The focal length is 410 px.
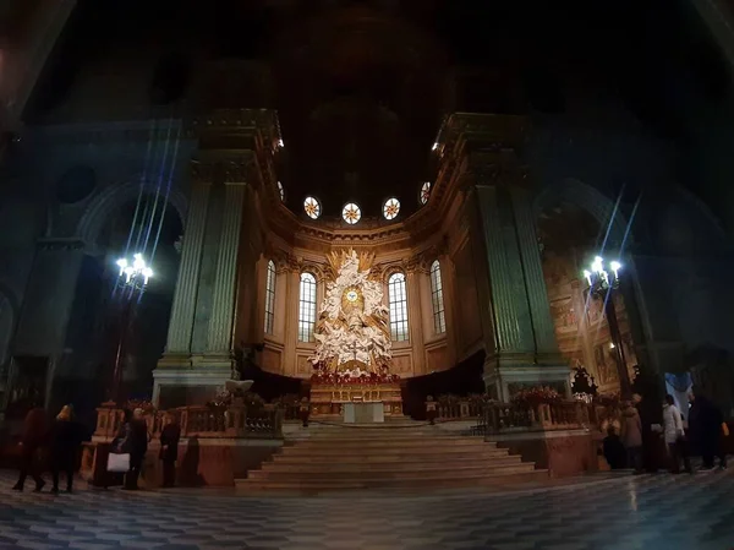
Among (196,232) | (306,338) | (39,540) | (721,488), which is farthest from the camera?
(306,338)

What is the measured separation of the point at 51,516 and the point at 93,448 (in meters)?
7.06

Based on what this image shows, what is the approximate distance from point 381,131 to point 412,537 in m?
28.4

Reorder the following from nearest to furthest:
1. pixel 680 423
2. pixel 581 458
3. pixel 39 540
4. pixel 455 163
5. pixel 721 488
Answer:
pixel 39 540 → pixel 721 488 → pixel 680 423 → pixel 581 458 → pixel 455 163

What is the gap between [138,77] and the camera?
21.3 m

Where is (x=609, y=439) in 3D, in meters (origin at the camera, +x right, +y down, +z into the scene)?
(6.47, 4.37, 11.06)

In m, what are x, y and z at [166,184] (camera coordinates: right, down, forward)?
(-9.01, -4.08, 18.69)

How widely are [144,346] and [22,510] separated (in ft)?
62.6

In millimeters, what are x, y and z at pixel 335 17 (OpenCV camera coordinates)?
(-1799, -14818, 23938)

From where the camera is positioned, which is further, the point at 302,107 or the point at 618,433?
the point at 302,107

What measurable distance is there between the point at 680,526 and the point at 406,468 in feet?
19.7

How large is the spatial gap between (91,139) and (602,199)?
80.7 feet

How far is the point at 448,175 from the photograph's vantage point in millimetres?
21500

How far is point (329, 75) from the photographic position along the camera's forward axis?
89.5ft

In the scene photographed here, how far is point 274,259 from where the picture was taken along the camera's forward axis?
2427 centimetres

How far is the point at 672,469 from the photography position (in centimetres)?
853

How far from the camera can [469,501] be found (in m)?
6.05

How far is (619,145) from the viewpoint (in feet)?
69.1

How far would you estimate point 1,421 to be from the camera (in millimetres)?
14891

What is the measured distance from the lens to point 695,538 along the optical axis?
3.43 m

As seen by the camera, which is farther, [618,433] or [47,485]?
[618,433]

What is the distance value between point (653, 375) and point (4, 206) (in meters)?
28.7

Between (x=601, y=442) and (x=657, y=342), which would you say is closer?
(x=601, y=442)
